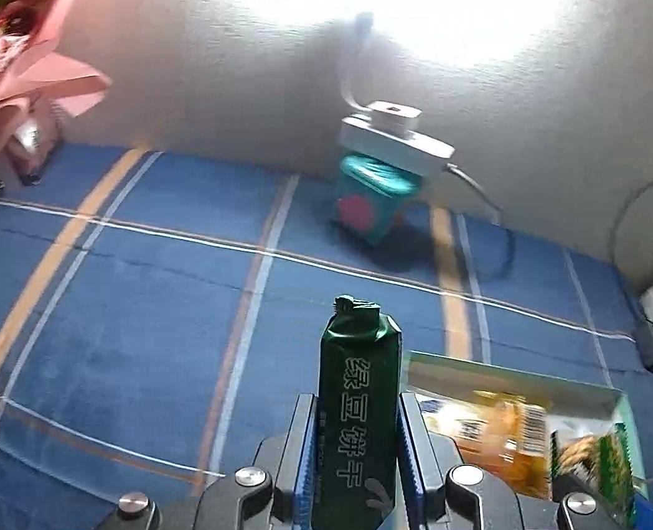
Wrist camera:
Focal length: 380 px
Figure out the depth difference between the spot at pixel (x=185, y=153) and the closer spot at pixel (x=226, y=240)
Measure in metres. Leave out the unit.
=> 0.097
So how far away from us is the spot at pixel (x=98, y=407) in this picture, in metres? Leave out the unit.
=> 0.251
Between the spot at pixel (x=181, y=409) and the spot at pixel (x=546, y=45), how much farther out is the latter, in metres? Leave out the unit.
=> 0.074
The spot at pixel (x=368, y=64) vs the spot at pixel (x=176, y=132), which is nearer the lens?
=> spot at pixel (x=368, y=64)
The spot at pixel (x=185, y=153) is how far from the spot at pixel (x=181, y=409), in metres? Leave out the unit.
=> 0.361
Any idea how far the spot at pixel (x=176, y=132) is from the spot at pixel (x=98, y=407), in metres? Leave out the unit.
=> 0.367
